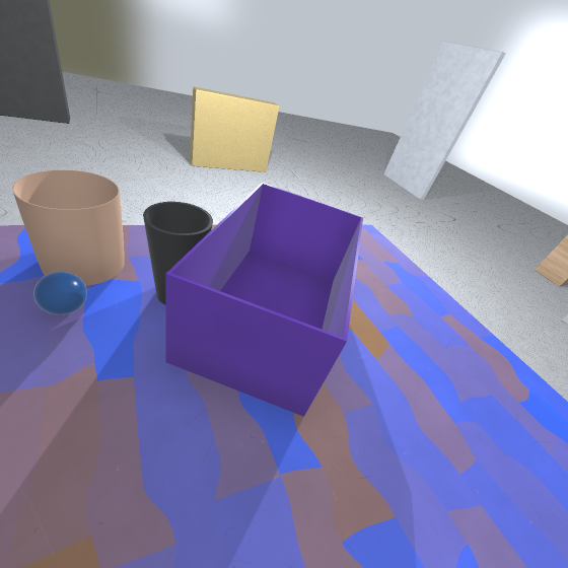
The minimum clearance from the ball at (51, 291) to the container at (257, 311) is 10.1 cm.
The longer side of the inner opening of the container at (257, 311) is 22.2 cm.
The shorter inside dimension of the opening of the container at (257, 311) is 13.7 cm.
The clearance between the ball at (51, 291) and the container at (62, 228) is 1.2 cm.
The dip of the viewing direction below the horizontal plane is 38 degrees.
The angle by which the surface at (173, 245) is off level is 84 degrees.
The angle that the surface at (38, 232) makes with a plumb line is 1 degree.
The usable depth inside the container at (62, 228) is 8.8 cm.
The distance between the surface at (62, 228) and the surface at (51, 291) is 6.1 cm.
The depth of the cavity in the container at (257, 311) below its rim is 10.8 cm.
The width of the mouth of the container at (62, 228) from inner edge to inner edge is 8.8 cm.
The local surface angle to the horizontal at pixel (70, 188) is 90 degrees.
